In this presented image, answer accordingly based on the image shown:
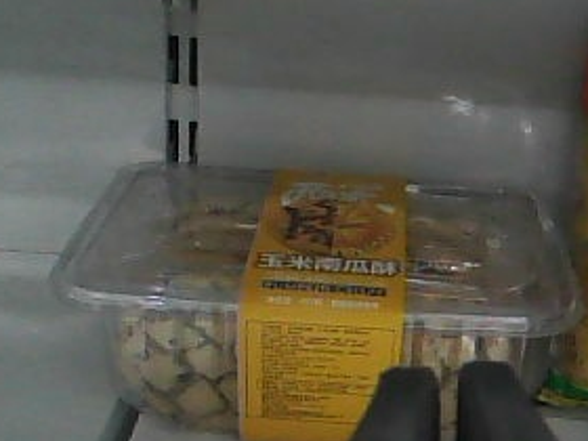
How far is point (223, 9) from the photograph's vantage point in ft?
1.88

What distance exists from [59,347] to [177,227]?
0.12 meters

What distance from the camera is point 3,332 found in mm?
609

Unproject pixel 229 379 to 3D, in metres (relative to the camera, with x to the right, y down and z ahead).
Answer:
(-0.029, 0.074, 0.497)

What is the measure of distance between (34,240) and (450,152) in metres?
0.26

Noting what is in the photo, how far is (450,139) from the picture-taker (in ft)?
1.92

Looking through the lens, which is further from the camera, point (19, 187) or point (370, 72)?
point (19, 187)

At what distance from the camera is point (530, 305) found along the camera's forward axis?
46.4 centimetres

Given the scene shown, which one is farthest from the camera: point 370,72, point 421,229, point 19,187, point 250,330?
point 19,187

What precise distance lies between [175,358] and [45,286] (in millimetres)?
176

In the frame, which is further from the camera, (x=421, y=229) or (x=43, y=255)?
(x=43, y=255)

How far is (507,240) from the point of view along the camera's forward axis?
526 millimetres

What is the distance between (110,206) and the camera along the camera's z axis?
1.796ft

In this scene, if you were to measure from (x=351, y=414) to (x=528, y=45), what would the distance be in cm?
22.2

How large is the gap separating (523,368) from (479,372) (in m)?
0.40

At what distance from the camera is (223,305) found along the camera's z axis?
1.521 ft

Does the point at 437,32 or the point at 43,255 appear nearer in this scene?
the point at 437,32

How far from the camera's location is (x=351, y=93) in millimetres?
581

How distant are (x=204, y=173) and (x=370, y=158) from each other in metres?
0.09

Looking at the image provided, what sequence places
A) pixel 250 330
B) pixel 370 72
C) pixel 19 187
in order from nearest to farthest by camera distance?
pixel 250 330
pixel 370 72
pixel 19 187

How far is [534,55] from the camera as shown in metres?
0.56

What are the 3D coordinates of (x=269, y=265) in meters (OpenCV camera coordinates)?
(-0.011, 0.021, 0.481)

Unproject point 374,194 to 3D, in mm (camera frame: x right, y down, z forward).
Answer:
(43, -14, 554)
